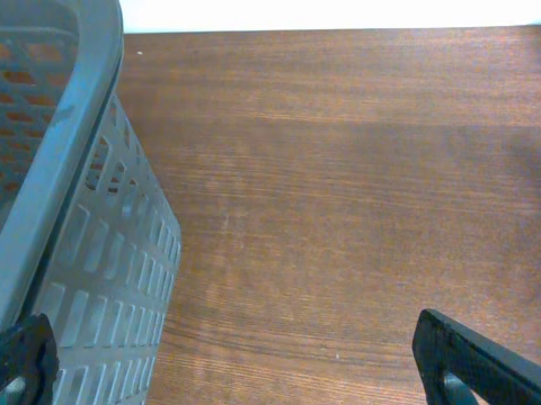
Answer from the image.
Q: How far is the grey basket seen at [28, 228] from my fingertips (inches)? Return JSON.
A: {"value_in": 3.0}
